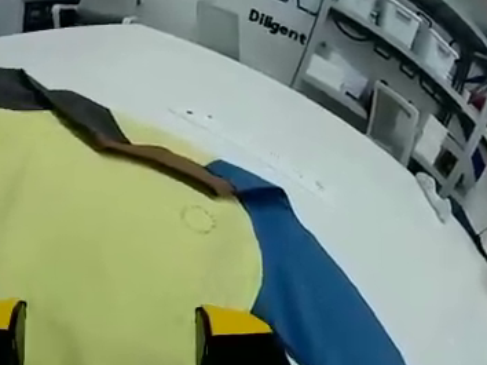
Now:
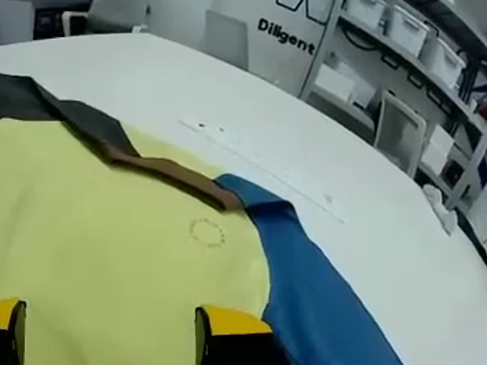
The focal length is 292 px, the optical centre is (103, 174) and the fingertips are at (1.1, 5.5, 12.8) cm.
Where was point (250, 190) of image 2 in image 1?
[242, 176]
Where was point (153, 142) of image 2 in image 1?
[144, 130]
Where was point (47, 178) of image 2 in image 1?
[38, 167]
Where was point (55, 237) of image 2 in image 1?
[47, 226]
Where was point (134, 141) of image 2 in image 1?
[124, 129]
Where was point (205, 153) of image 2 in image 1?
[196, 140]
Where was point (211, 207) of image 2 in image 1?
[202, 193]
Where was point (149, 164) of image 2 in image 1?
[140, 152]
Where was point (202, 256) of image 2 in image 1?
[194, 244]
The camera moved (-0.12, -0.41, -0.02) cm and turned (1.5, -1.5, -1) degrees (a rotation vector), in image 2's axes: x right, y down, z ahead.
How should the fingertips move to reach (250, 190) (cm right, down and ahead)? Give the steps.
Match in image 1: (242, 176)
Lens distortion: too large to triangulate
Depth by eye ≈ 27.4 cm
Right of the camera ≈ 15.2 cm
Down from the camera ≈ 1.6 cm
From the fingertips = (right, down, depth) - fingertips = (15.2, 1.6, 27.4) - (1.1, 5.5, 12.8) = (14.1, -3.9, 14.6) cm
Would closing now pinch that exact spot? no
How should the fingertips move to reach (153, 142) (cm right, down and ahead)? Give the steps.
Match in image 1: (144, 130)
Lens distortion: small
Corrected for the turn = (144, 130) rotated by (-1.5, 1.5, 1) degrees = (152, 138)
Parallax in y = 138 - 142 = -4 px, too small to triangulate
Depth by eye ≈ 31.9 cm
Right of the camera = (x - centre x) × depth / focal length = (153 - 103) × 31.9 / 292 = 5.5 cm
Down from the camera = (y - centre y) × depth / focal length = (142 - 174) × 31.9 / 292 = -3.5 cm
From the fingertips = (right, down, depth) - fingertips = (5.5, -3.5, 31.9) - (1.1, 5.5, 12.8) = (4.4, -9.0, 19.1) cm
Would closing now pinch that exact spot? no
